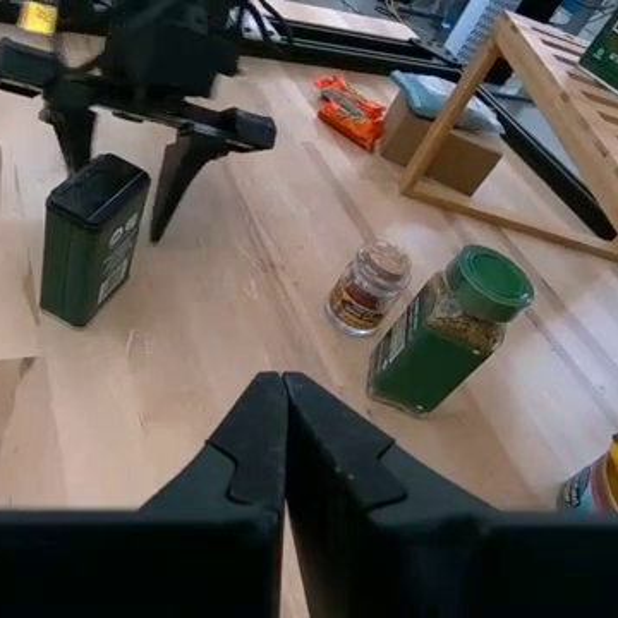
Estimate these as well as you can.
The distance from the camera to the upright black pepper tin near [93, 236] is 27 cm.
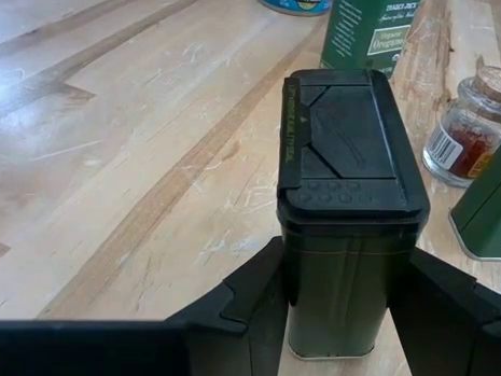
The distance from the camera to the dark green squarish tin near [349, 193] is 7 cm.
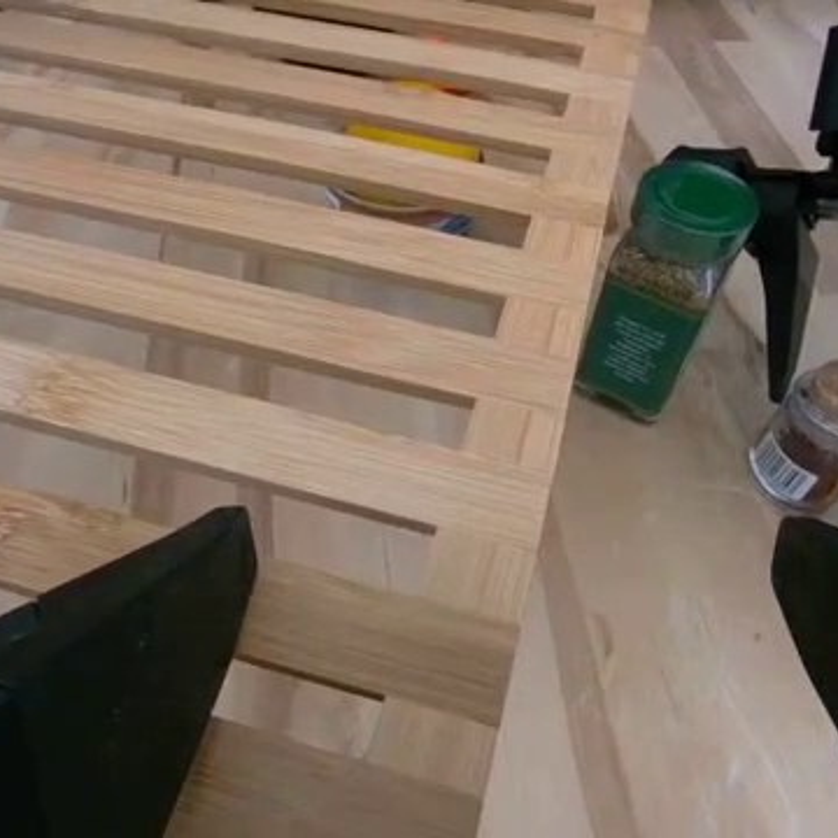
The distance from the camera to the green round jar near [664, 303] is 29 cm.
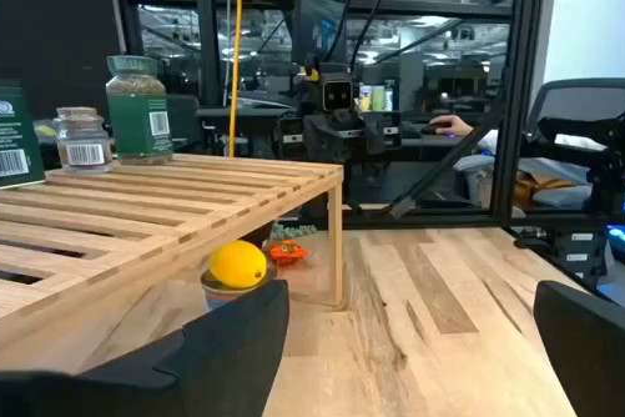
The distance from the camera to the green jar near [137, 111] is 41 cm.
